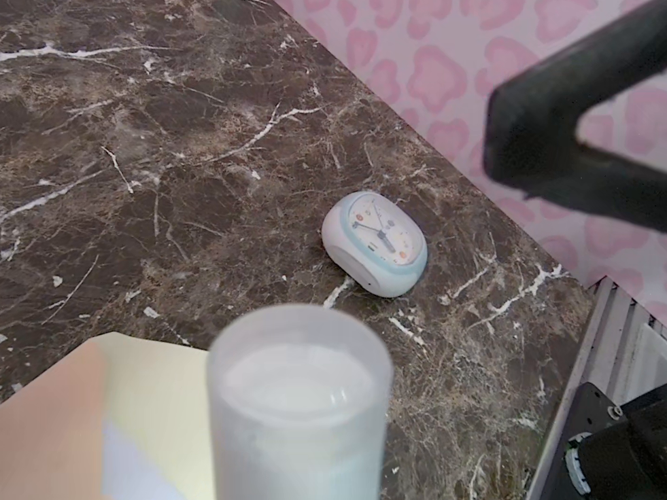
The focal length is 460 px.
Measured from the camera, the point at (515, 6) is 61.3 cm away.
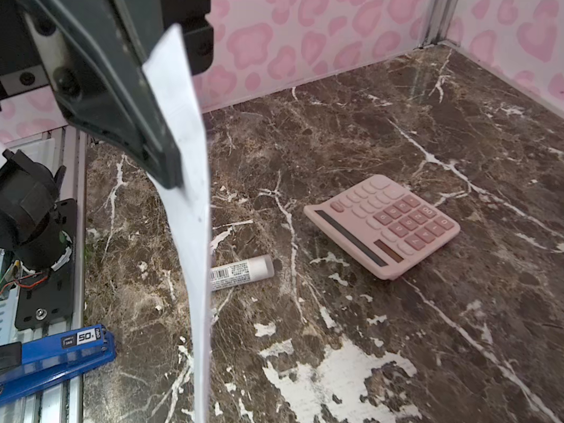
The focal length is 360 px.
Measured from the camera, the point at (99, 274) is 42.6 cm away.
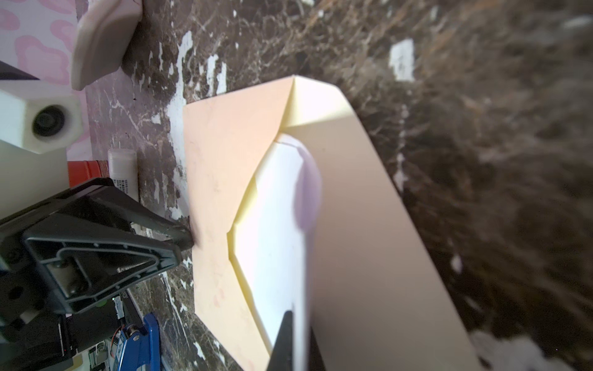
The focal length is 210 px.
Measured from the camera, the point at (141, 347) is 25.2 cm away.
